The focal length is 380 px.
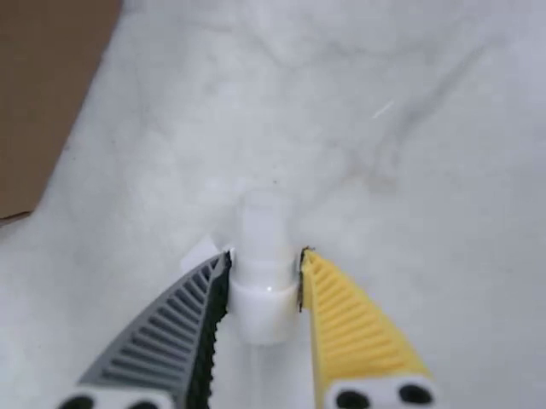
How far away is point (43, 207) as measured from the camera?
6.58 inches

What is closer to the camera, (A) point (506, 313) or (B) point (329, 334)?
(B) point (329, 334)

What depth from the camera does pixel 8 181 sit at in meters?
0.140

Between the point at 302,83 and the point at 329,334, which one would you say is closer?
the point at 329,334

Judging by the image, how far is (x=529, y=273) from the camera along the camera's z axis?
0.443 ft

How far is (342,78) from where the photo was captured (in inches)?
5.27

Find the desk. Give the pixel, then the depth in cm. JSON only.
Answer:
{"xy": [409, 102], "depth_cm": 13.2}

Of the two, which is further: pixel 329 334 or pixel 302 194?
pixel 302 194

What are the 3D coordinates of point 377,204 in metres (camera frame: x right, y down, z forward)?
(0.038, -0.001, 0.140)

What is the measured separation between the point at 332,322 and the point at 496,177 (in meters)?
0.078

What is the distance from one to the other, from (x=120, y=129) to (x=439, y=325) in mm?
144

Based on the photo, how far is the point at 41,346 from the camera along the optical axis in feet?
0.596

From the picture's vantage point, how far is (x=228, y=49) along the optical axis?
139 millimetres

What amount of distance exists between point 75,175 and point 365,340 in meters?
0.133

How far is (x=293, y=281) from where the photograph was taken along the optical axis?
0.130 metres

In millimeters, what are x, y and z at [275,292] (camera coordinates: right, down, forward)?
(0, 28, 126)

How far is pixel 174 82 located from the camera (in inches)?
5.72

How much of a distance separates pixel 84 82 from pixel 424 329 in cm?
15.9
